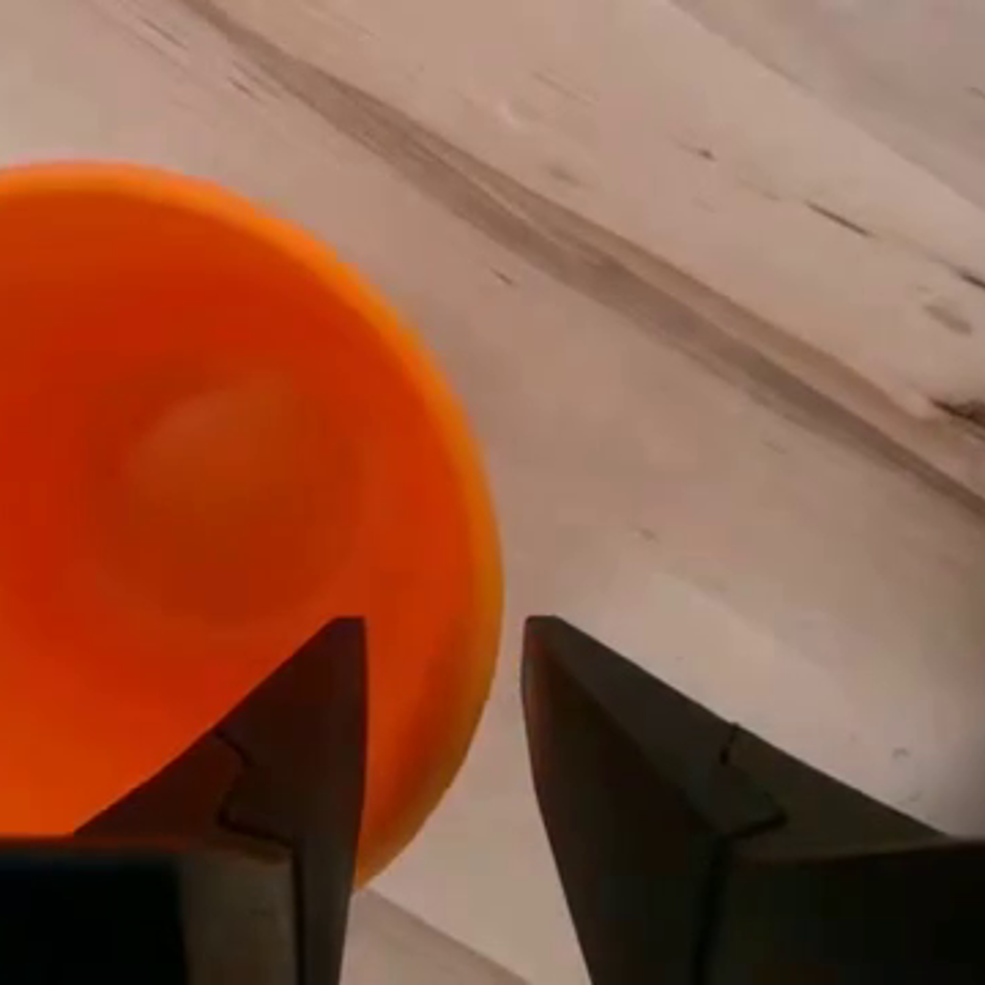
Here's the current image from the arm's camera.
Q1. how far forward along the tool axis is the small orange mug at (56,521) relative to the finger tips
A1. 2.3 inches

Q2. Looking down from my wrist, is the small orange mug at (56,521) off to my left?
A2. yep

